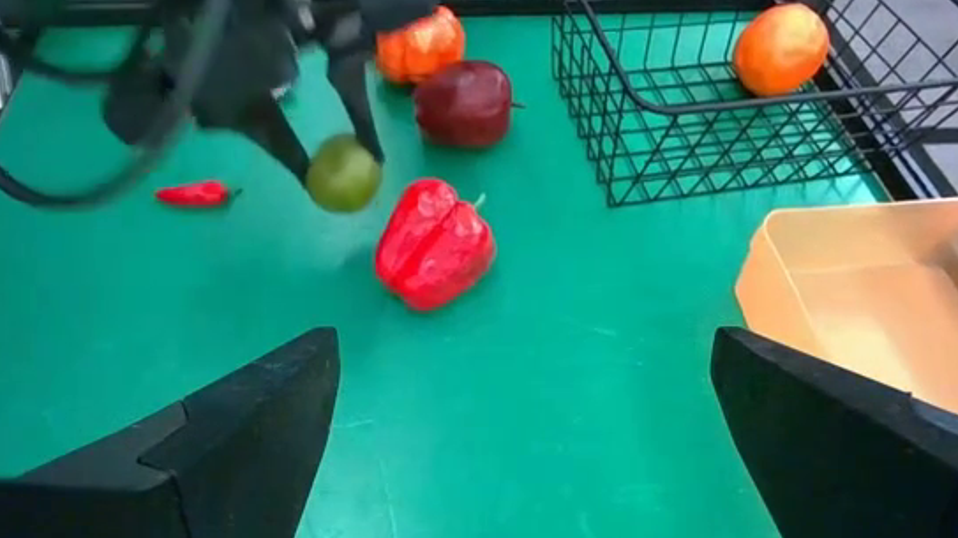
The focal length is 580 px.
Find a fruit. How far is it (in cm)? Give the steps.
Location: (780, 52)
Edge pixels: (752, 21), (810, 78)
Apparent span = sqrt((810 - 752)^2 + (78 - 21)^2) = 81 px
Actual span: about 6.9 cm
Distance from the camera = focal length * actual span / apparent span = 580 * 6.9 / 81 = 49.4 cm
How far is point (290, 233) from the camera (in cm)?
41.2
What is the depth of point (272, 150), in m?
0.334
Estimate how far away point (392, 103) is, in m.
0.495
